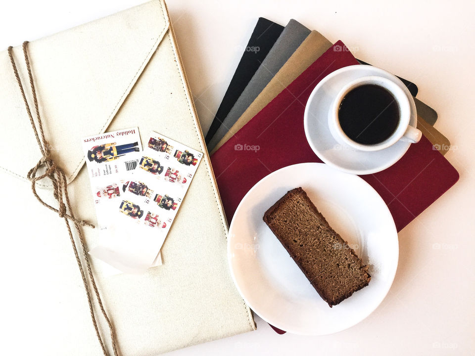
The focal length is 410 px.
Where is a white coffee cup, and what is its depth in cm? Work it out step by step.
Location: (403, 110)
Edge pixels: (330, 109), (420, 131)
Size in the image = √((420 − 330)² + (131 − 109)²) = 93 px
Physical size ≈ 8.9 cm
Depth = focal length × physical size / size in the image = 410 × 8.9 / 93 = 39.2 cm
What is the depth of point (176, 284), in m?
0.44
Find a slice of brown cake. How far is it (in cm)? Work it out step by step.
Location: (316, 247)
Edge pixels: (279, 199), (352, 293)
Size in the image = √((352 − 279)² + (293 − 199)²) = 119 px
Physical size ≈ 12.5 cm
Depth = focal length × physical size / size in the image = 410 × 12.5 / 119 = 43.1 cm
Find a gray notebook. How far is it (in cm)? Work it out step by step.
Location: (264, 75)
Edge pixels: (208, 149), (302, 24)
Size in the image = √((302 − 208)² + (149 − 24)²) = 156 px
Physical size ≈ 17.2 cm
Depth = focal length × physical size / size in the image = 410 × 17.2 / 156 = 45.2 cm
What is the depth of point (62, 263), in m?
0.44
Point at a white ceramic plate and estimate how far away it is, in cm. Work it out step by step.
Location: (284, 274)
Edge pixels: (247, 302), (377, 194)
Size in the image = √((377 − 247)² + (302 − 194)²) = 169 px
Physical size ≈ 17.9 cm
Depth = focal length × physical size / size in the image = 410 × 17.9 / 169 = 43.4 cm
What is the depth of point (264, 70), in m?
0.45
